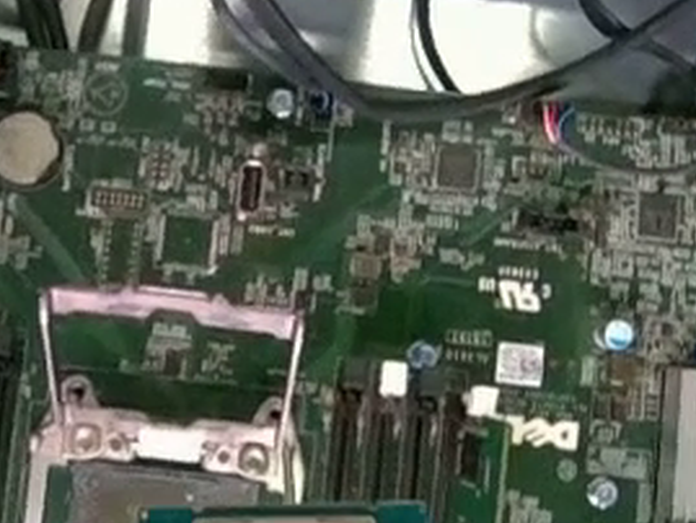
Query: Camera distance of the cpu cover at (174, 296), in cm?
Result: 25.7 cm
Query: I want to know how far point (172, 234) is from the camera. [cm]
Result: 28.7 cm
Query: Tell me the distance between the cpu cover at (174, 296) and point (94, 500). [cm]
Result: 6.6 cm
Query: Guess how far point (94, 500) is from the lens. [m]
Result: 0.278 m
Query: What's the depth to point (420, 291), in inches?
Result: 11.6 in
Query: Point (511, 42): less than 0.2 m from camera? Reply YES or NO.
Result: NO
